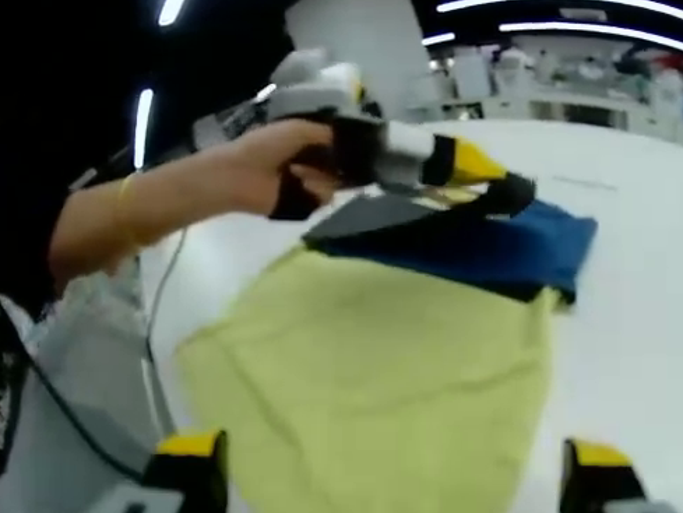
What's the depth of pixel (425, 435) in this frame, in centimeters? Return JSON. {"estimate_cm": 14.1}
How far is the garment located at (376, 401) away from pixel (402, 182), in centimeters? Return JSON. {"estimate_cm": 14.9}
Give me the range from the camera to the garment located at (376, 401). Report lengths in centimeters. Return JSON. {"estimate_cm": 17.3}
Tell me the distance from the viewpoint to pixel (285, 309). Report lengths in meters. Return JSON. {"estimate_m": 0.305}
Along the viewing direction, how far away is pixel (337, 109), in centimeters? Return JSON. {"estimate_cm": 18.9}
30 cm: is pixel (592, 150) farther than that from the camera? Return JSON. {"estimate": true}
